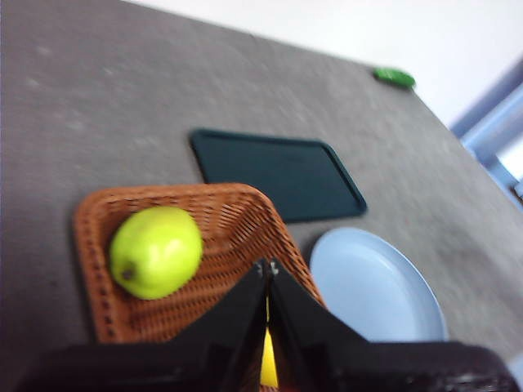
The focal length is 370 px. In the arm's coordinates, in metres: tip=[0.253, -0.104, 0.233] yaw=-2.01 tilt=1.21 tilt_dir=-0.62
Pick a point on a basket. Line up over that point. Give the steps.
Basket: pixel (243, 230)
Going straight down, the gripper lands: below the picture
Offset right in the picture ≈ 0.063 m
Offset up in the picture ≈ 0.195 m
Picture right, in the arm's axes = (cos(yaw), sin(yaw)) = (cos(-2.01), sin(-2.01)) = (-0.425, -0.905)
Picture up, in the arm's axes = (-sin(yaw), cos(yaw)) = (0.905, -0.425)
Move = offset right * picture right + offset up * picture up = 0.063 * (-0.425, -0.905) + 0.195 * (0.905, -0.425) = (0.150, -0.140) m
New position = tip + move = (0.253, -0.104) + (0.150, -0.140) = (0.403, -0.244) m
Distance to move = sqrt(0.150^2 + (-0.140)^2) = 0.205 m
Lined up to begin with (within 0.02 m)? 0.205 >= 0.02, so no
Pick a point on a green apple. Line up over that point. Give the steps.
Green apple: pixel (157, 247)
Going straight down, the gripper lands: below the picture
Offset right in the picture ≈ -0.027 m
Offset up in the picture ≈ 0.104 m
Picture right, in the arm's axes = (cos(yaw), sin(yaw)) = (cos(-2.01), sin(-2.01)) = (-0.425, -0.905)
Picture up, in the arm's axes = (-sin(yaw), cos(yaw)) = (0.905, -0.425)
Move = offset right * picture right + offset up * picture up = -0.027 * (-0.425, -0.905) + 0.104 * (0.905, -0.425) = (0.106, -0.020) m
New position = tip + move = (0.253, -0.104) + (0.106, -0.020) = (0.359, -0.124) m
Distance to move = sqrt(0.106^2 + (-0.020)^2) = 0.108 m
Lined up to begin with (within 0.02 m)? 0.108 >= 0.02, so no
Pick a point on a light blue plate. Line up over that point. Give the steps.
Light blue plate: pixel (373, 289)
Going straight down, the gripper lands: below the picture
Offset right in the picture ≈ 0.263 m
Offset up in the picture ≈ 0.195 m
Picture right, in the arm's axes = (cos(yaw), sin(yaw)) = (cos(-2.01), sin(-2.01)) = (-0.425, -0.905)
Picture up, in the arm's axes = (-sin(yaw), cos(yaw)) = (0.905, -0.425)
Move = offset right * picture right + offset up * picture up = 0.263 * (-0.425, -0.905) + 0.195 * (0.905, -0.425) = (0.065, -0.321) m
New position = tip + move = (0.253, -0.104) + (0.065, -0.321) = (0.318, -0.425) m
Distance to move = sqrt(0.065^2 + (-0.321)^2) = 0.328 m
Lined up to begin with (within 0.02 m)? 0.328 >= 0.02, so no
